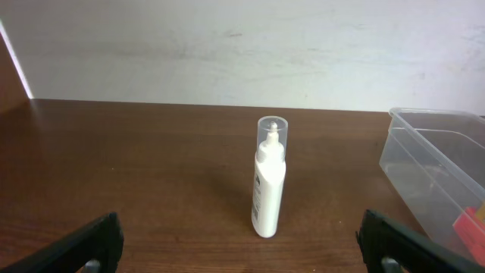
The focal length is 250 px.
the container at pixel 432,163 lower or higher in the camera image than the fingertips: higher
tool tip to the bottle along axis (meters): 0.14
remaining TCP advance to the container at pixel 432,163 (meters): 0.18
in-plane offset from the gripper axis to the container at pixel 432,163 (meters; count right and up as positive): [0.23, -0.08]
